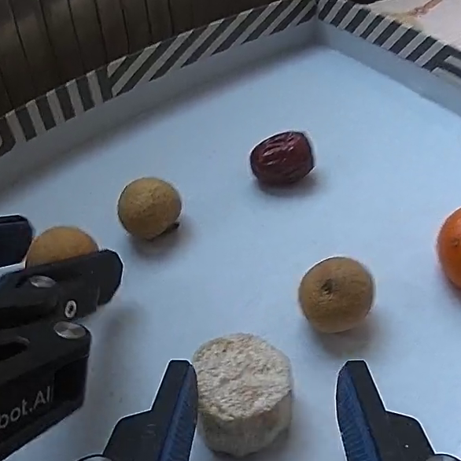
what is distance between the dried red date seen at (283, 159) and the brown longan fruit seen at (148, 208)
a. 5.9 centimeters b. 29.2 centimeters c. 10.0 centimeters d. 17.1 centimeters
a
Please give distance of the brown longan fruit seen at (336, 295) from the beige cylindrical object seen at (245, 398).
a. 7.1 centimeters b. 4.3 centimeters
b
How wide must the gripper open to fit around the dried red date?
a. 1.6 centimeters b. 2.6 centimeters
b
